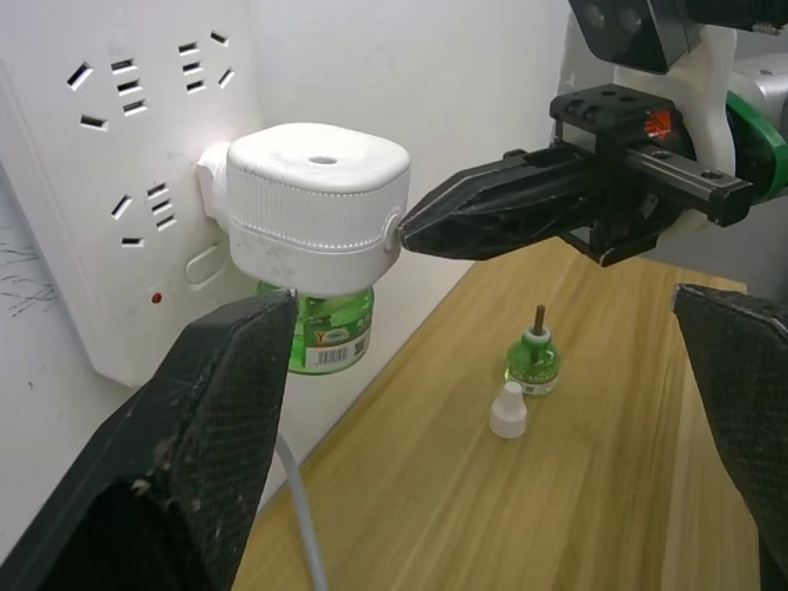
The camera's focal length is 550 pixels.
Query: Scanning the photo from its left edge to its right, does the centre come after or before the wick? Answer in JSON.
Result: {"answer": "before"}
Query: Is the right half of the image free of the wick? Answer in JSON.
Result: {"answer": "no"}
